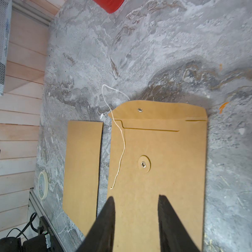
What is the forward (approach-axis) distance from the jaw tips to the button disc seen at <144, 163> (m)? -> Something like 0.10 metres.
